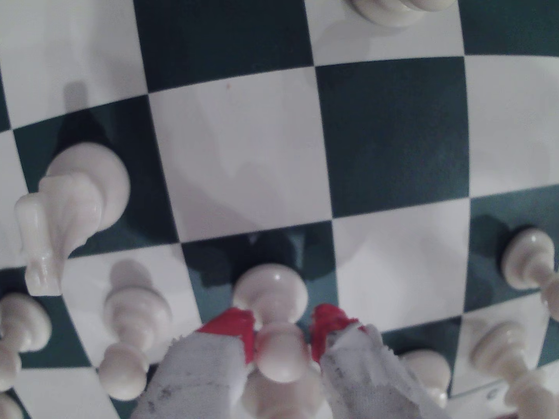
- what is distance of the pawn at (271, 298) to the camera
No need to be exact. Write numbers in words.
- one hundred twelve millimetres
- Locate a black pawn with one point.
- not in frame
